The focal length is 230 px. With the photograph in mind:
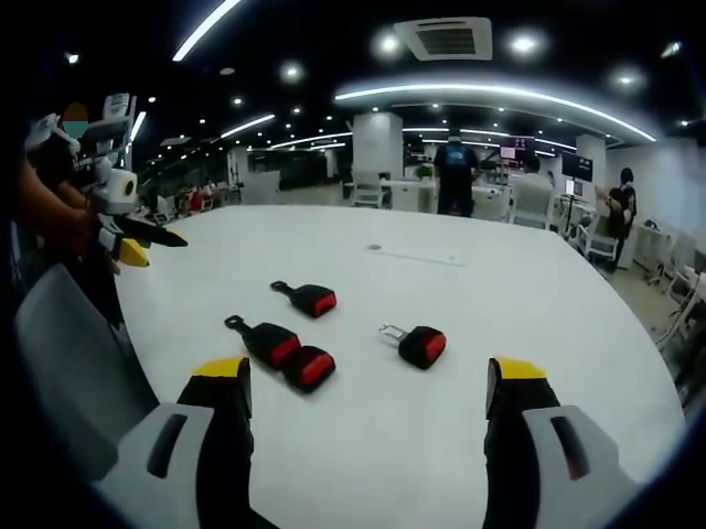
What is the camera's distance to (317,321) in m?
0.36

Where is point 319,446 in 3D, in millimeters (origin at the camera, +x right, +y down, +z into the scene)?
(-36, 168, 163)

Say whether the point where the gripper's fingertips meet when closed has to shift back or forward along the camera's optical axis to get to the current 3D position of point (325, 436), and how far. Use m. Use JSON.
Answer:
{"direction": "forward", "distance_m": 0.048}

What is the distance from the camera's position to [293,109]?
4575 millimetres

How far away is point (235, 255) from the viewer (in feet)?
2.10

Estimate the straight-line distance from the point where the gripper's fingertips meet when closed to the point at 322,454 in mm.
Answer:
119

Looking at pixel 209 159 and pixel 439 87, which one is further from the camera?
pixel 209 159

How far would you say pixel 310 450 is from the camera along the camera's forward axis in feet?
0.52

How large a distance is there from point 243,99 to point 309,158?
256.0cm

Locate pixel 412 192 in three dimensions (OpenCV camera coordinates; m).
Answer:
(0.728, -0.978, 3.069)

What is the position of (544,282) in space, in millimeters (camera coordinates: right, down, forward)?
(459, 49, 445)

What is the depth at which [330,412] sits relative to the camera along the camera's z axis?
0.20 metres

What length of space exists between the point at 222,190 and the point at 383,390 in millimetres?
5610

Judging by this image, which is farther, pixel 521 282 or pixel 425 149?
pixel 425 149

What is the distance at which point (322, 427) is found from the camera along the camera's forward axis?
185 mm

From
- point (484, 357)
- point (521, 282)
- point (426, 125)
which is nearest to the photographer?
point (484, 357)

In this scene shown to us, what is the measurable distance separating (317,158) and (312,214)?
5.30 meters

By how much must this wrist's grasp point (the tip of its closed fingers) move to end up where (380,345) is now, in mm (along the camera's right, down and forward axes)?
(24, 50, 177)

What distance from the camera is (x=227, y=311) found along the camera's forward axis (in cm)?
37.1

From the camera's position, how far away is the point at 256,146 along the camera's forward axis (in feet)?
18.81

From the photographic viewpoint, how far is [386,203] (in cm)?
323.9

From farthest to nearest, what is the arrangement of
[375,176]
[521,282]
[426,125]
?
1. [426,125]
2. [375,176]
3. [521,282]

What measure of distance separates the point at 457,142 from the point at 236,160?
229.58 inches

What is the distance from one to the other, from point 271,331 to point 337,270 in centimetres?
27.3

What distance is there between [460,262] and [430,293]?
0.20 meters

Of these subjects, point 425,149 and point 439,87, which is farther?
point 425,149

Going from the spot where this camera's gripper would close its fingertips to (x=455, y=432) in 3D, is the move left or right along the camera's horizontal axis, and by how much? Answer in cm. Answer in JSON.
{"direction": "right", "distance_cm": 8.8}
